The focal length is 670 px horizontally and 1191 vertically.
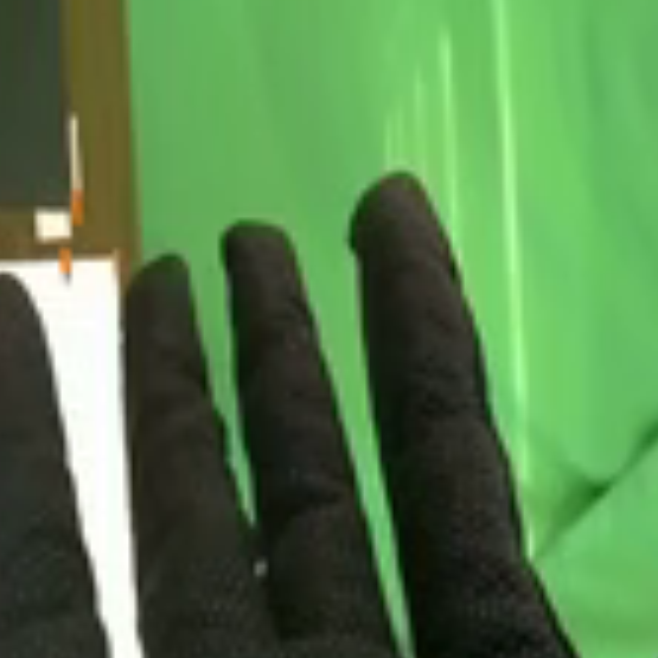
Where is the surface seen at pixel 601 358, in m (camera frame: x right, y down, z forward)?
(0.551, 0.032, 1.394)

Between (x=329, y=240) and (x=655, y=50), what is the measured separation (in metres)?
0.693

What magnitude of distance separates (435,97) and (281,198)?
31.5 cm

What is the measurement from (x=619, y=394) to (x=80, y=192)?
125.0 cm

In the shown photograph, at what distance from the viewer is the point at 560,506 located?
4.637 ft

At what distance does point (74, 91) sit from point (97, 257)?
64 millimetres

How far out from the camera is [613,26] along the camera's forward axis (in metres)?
1.342

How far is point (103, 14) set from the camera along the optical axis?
0.469 meters

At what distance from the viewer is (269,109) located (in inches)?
49.80

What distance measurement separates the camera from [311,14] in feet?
4.134

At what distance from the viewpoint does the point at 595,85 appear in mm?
1348

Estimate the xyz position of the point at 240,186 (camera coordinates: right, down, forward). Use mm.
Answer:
(-172, -154, 1273)

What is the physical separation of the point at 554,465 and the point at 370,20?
0.631 metres

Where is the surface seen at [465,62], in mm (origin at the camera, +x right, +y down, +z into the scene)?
(260, -289, 1292)

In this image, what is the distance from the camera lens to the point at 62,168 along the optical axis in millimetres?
383

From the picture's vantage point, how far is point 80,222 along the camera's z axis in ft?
1.329

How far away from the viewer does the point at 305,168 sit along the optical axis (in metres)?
1.270
